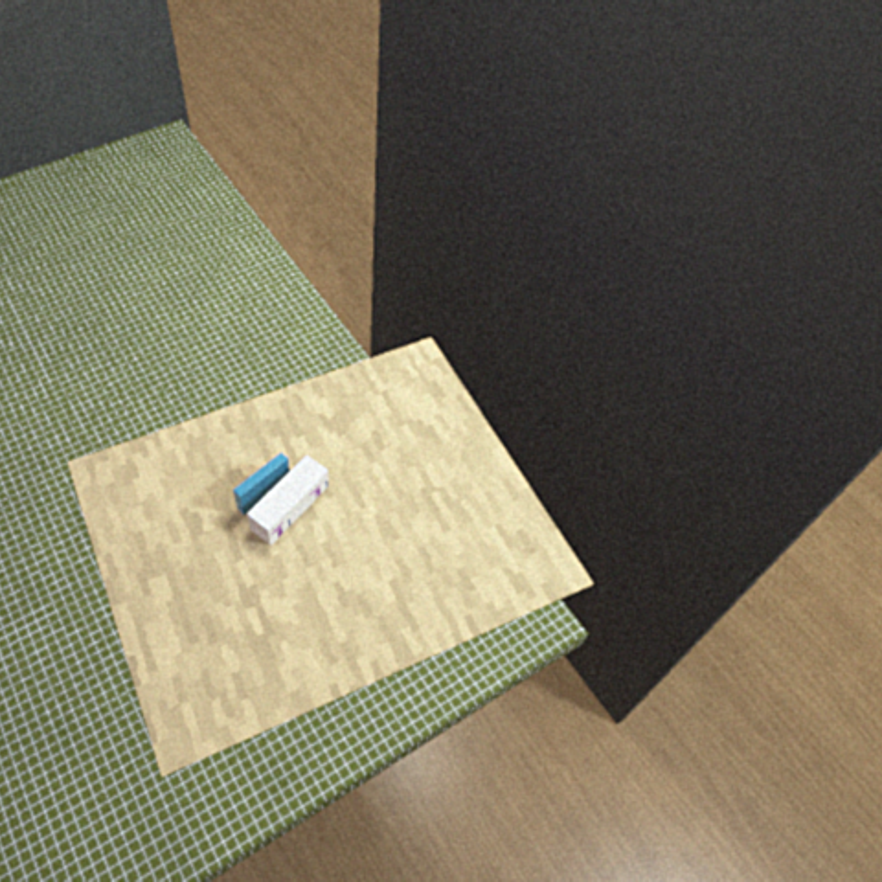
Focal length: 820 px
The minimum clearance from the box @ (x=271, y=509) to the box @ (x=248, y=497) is 0.9 centimetres.
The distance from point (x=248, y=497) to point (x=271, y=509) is 2.9 centimetres.
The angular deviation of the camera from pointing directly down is 35 deg.
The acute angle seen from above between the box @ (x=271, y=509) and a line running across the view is 54 deg.
